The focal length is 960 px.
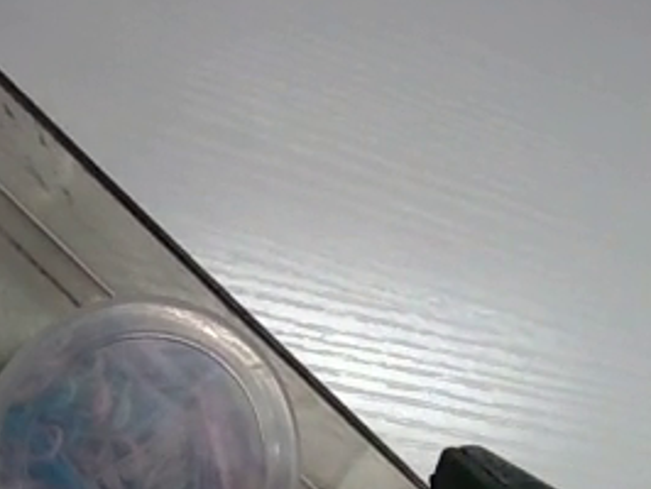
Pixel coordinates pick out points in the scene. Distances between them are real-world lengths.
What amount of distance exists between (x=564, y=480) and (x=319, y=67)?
0.417ft

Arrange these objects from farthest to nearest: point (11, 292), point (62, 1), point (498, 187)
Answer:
point (498, 187)
point (62, 1)
point (11, 292)

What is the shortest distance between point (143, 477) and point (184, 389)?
18mm

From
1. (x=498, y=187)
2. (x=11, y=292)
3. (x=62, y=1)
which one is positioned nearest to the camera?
(x=11, y=292)

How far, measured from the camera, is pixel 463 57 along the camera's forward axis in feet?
0.90

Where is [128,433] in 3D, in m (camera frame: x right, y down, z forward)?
(-0.036, 0.034, 0.168)

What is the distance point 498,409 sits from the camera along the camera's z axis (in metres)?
0.26

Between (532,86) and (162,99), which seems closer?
(162,99)

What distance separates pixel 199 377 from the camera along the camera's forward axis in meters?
0.17

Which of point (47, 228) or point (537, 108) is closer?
point (47, 228)

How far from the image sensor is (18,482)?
16.2 cm

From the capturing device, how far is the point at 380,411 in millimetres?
244

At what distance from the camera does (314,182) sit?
0.819 feet

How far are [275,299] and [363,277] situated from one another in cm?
2.5

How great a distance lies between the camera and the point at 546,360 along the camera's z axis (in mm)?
265

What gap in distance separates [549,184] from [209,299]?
0.440 feet

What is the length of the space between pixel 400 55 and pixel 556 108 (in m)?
0.05

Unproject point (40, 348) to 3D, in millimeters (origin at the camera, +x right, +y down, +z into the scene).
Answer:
(-51, 18, 165)

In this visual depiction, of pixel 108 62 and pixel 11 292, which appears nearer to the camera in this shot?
pixel 11 292

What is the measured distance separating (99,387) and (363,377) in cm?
9.2

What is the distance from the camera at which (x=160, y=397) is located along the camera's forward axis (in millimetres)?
170

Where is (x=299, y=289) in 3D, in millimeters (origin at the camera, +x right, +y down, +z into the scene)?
(-7, 12, 242)

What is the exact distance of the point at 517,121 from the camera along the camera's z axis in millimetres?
277
